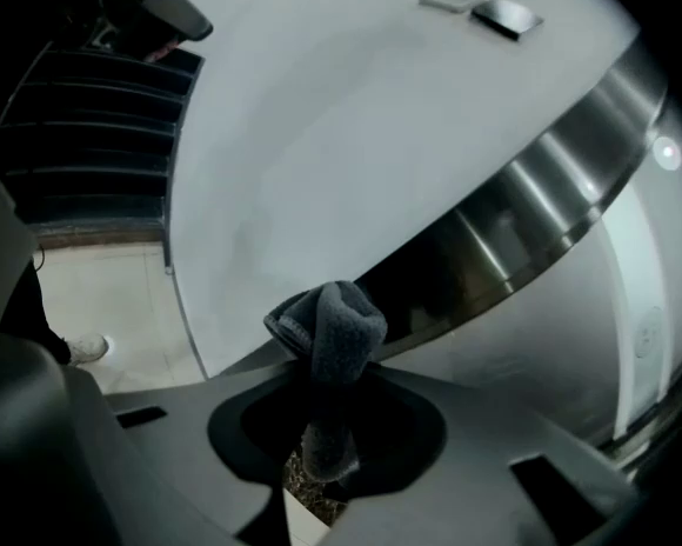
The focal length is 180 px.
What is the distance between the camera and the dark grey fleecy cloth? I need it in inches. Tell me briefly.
Estimated at 3.0 inches.
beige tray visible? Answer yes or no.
No.
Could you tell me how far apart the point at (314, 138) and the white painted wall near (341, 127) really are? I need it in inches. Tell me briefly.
Approximately 1.7 inches.
